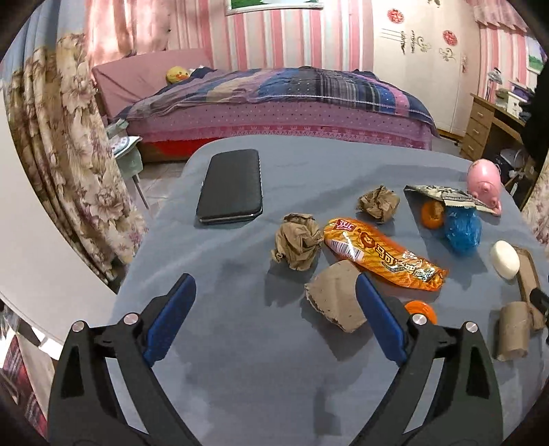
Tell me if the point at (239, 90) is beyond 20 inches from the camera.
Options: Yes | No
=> Yes
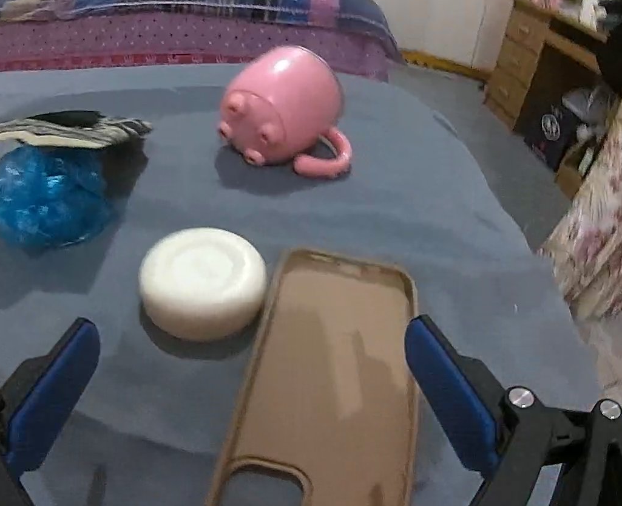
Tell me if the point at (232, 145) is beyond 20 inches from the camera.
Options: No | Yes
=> No
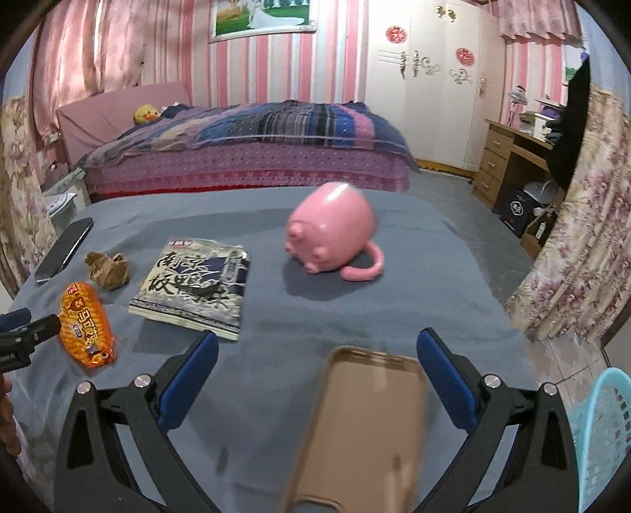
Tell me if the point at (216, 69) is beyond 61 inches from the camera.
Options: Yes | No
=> Yes
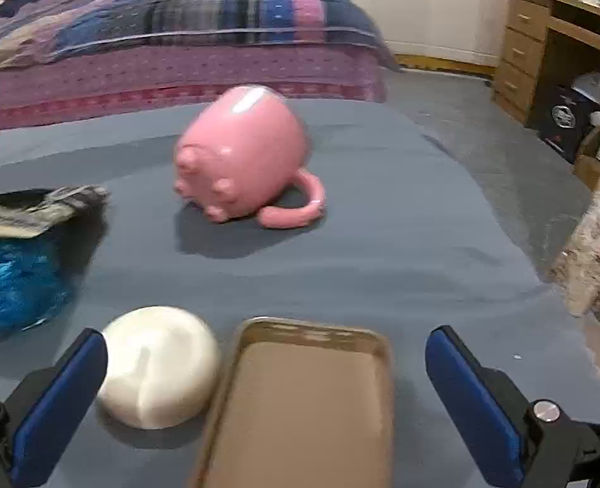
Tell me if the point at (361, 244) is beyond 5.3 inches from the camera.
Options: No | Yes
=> Yes
